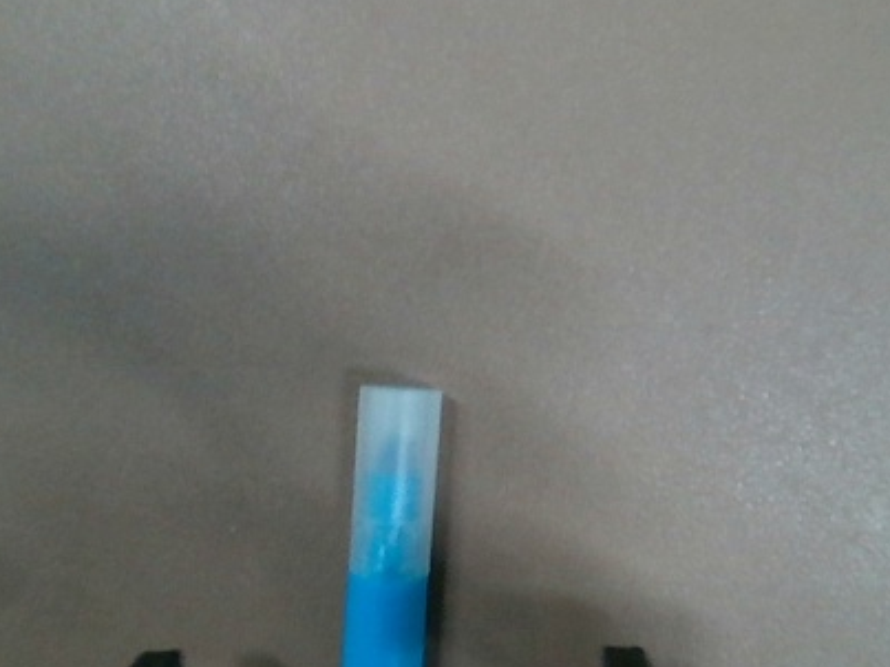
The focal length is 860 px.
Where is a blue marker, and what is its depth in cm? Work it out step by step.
Location: (396, 427)
Endpoints: (346, 638), (423, 643)
Apparent size = sqrt((423 - 346)^2 + (643 - 638)^2) = 77 px
Actual size ≈ 1.4 cm
Distance = focal length * actual size / apparent size = 860 * 1.4 / 77 = 15.6 cm
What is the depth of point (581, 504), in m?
0.163
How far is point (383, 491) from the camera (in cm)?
15.7
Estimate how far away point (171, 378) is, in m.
0.171
